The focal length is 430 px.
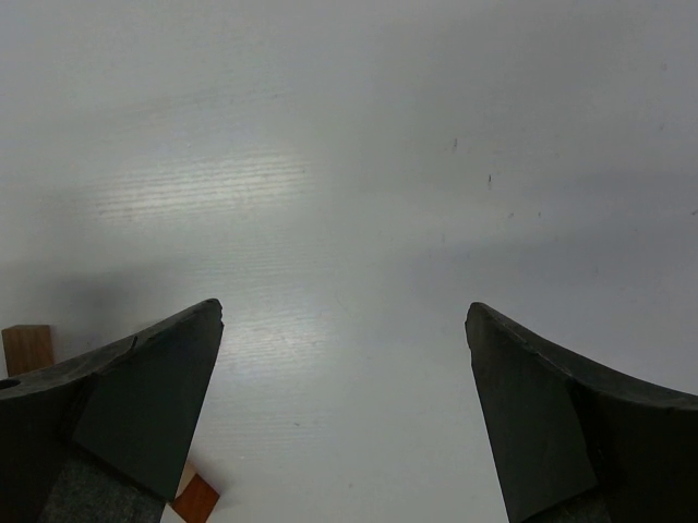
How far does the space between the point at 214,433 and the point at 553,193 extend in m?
0.326

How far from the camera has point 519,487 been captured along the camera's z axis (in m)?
0.100

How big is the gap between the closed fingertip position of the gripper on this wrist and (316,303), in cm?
18.4

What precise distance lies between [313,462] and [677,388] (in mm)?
289

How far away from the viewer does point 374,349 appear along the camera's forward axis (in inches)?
13.09

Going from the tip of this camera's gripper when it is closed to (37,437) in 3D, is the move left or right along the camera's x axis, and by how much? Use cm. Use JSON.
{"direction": "left", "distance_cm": 4.5}

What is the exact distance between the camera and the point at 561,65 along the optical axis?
0.293 metres

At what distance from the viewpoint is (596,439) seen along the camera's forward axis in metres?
0.067

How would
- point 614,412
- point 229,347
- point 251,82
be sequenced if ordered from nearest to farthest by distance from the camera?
point 614,412 < point 251,82 < point 229,347

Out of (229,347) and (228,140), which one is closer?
(228,140)

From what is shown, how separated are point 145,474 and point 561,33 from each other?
33.7 centimetres

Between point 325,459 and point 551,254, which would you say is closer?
point 551,254

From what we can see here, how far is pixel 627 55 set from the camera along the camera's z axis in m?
0.289

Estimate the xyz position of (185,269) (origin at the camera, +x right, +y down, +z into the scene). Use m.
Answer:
(-0.134, 0.008, 0.333)

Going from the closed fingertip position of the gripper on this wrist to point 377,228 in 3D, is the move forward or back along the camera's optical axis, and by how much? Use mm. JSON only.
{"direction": "forward", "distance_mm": 169}

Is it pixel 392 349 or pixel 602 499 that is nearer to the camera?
pixel 602 499

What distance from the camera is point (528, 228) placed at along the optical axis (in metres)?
0.311

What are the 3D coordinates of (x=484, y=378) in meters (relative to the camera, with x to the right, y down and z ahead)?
(0.038, 0.036, 0.128)

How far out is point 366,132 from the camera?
30.8 centimetres

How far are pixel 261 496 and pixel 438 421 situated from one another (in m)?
0.164

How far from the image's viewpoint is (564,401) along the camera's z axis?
7.8cm

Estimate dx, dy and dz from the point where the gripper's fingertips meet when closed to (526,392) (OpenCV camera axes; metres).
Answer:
(0.043, 0.011, -0.054)

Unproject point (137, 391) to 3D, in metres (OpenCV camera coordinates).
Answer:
(-0.050, 0.030, 0.096)

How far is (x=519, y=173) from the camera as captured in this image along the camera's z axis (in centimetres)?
30.5

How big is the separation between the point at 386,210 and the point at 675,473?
0.270 meters

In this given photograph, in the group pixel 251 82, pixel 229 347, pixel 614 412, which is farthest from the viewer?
pixel 229 347

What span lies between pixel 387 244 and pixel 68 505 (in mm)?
260
